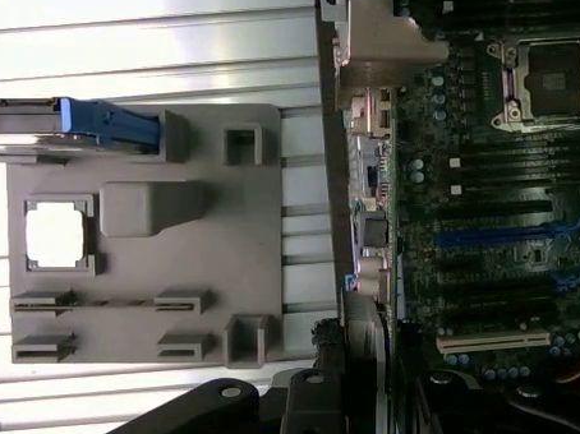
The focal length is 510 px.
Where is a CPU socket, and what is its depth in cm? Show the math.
Location: (555, 72)
Endpoints: (550, 33), (557, 129)
Apparent size = √((557 − 550)² + (129 − 33)²) = 96 px
Physical size ≈ 7.4 cm
Distance = focal length × physical size / apparent size = 510 × 7.4 / 96 = 39.3 cm
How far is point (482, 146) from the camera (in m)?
0.388
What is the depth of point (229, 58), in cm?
40.3
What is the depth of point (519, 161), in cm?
38.9
